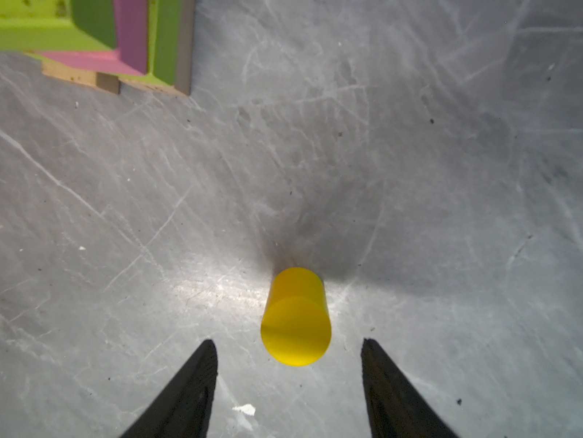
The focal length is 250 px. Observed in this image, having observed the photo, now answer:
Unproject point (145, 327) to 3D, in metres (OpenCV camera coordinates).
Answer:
(-0.084, 0.058, 0.142)

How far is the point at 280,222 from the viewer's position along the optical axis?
4.95 inches

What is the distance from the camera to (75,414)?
0.157m

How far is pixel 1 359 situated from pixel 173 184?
0.512 feet

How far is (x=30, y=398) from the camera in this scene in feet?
0.513

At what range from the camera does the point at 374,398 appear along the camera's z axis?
0.084 metres

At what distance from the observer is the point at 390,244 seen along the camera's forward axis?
12.5cm

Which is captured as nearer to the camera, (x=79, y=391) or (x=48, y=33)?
(x=48, y=33)

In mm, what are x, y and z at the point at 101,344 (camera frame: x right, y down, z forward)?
(-113, 69, 146)

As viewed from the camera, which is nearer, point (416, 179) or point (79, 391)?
point (416, 179)

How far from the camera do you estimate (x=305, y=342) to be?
0.341ft

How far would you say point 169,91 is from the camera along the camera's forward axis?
0.109 m

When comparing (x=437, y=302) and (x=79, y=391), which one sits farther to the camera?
(x=79, y=391)

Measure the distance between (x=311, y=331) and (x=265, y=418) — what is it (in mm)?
87

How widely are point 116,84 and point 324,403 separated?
0.192 metres

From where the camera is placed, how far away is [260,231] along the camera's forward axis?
0.127 metres

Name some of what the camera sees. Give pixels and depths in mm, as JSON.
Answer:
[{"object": "yellow cylinder", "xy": [295, 318], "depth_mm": 102}]

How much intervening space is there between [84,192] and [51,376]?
0.374 ft
